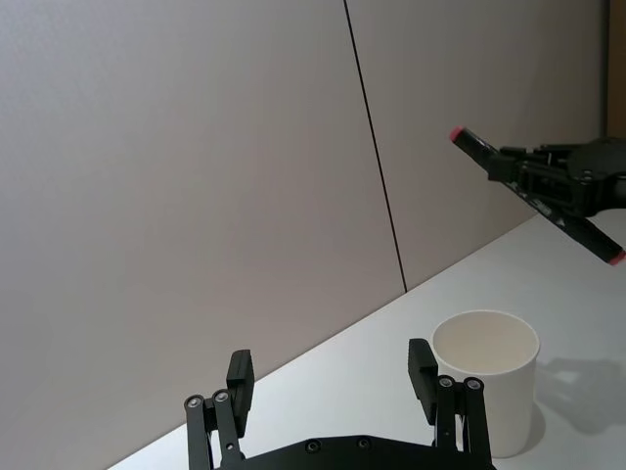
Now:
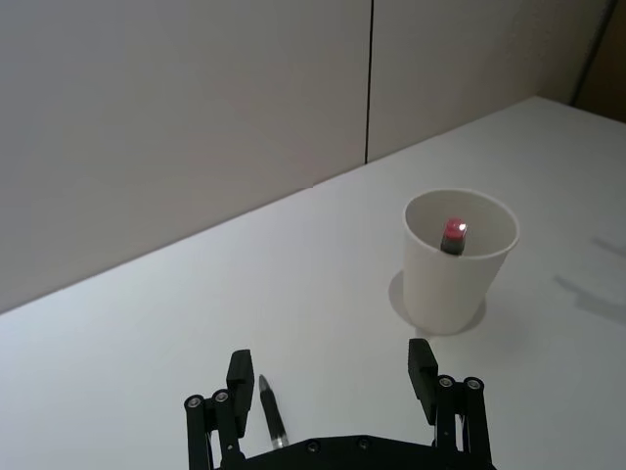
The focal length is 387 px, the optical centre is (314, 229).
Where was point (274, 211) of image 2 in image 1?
[330, 351]
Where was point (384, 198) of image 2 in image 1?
[429, 323]
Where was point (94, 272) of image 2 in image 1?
[178, 428]
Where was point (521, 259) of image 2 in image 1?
[577, 367]
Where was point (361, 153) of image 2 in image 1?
[402, 284]
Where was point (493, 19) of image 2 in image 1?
hidden
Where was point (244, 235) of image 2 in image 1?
[304, 377]
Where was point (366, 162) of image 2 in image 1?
[408, 291]
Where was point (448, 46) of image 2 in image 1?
[458, 182]
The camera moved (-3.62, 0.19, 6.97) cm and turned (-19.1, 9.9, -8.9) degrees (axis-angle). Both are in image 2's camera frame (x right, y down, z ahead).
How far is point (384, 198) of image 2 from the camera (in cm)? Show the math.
Same point in image 1: (429, 323)
Lens distortion: small
With the camera's turn undone = (429, 323) rotated by (19.1, -9.9, 8.9) degrees = (352, 202)
Shift in x = 352 − 384 = -32 px
Pixels from centre = 352 − 314 = 38 px
Depth = (focal length × move right − pixels from centre × move ahead) / shift = (387 × (-3.62) − 38 × 6.97) / (-32) = (-1400.94 − 264.86) / (-32) = -1665.8 / (-32) = 52.1 cm
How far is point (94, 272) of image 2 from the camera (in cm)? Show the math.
Same point in image 1: (178, 428)
Lens distortion: small
With the camera's turn undone = (178, 428) rotated by (19.1, -9.9, 8.9) degrees = (96, 267)
Shift in y = 267 − 272 = -5 px, too small to triangulate
Depth ≈ 43.4 cm
